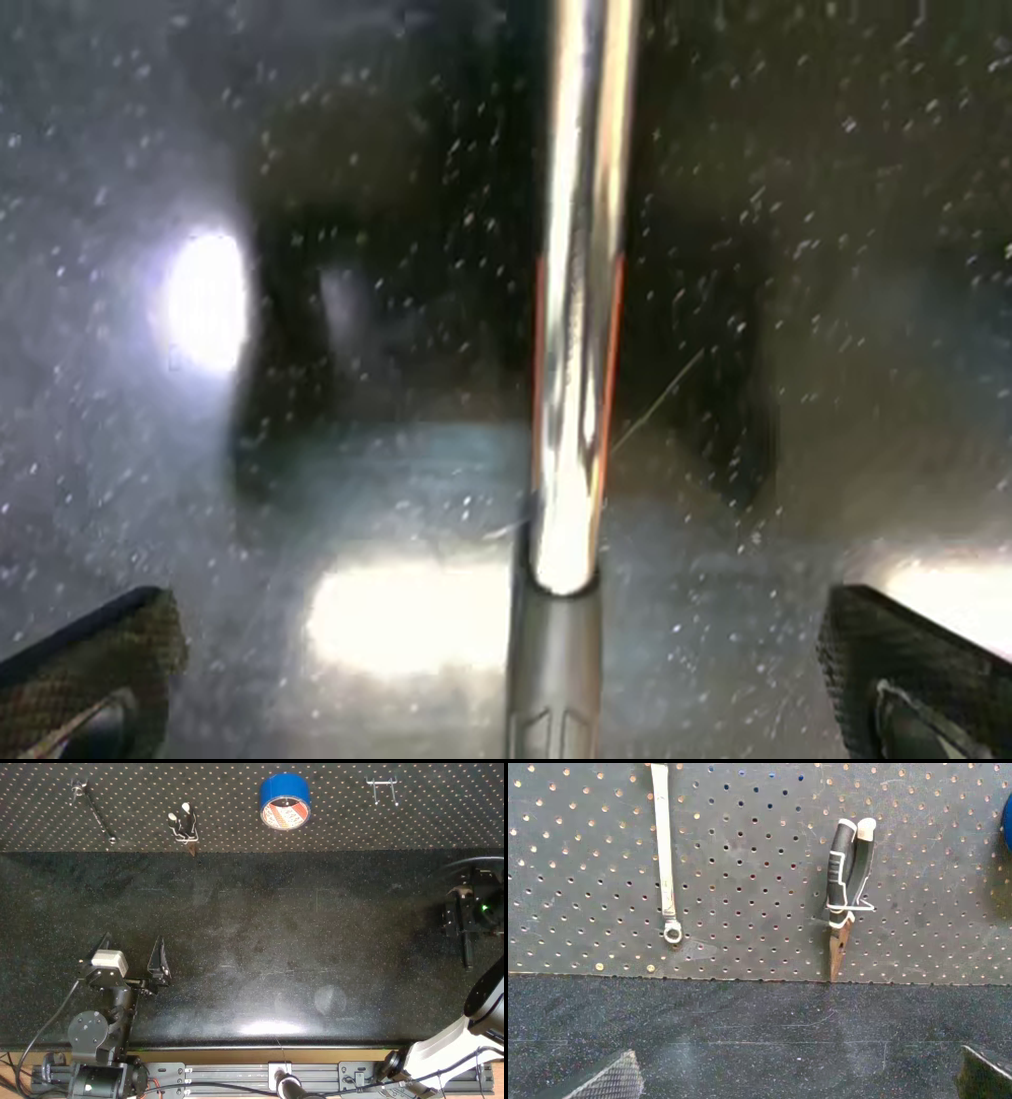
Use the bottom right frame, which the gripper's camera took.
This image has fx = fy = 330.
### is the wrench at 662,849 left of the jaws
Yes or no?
Yes

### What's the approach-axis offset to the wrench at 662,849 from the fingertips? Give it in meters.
0.226 meters

